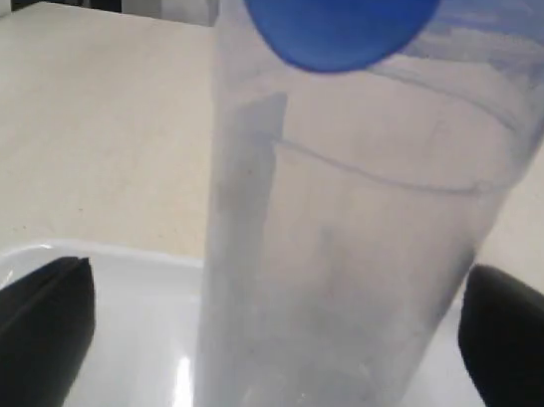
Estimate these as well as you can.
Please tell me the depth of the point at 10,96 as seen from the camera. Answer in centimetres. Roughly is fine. 41cm.
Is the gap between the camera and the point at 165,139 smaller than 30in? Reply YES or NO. YES
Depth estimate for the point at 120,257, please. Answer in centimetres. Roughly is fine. Estimated at 24cm.
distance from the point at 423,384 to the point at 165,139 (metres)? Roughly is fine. 0.25m or so.
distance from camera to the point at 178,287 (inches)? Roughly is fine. About 9in from the camera.
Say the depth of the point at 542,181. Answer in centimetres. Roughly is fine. The point at 542,181 sits about 40cm away.
